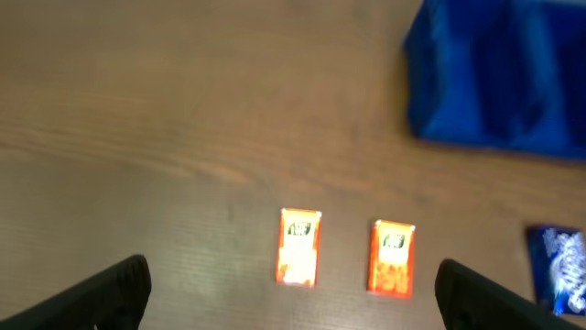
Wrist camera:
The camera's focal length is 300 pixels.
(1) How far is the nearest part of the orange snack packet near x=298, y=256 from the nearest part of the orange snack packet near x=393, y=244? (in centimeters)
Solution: 4.6
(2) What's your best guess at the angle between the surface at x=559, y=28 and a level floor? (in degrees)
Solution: 82
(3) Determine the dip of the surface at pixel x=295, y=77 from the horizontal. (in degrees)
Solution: 0
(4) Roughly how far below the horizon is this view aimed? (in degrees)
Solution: 69
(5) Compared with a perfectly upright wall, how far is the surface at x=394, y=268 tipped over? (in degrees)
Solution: 86
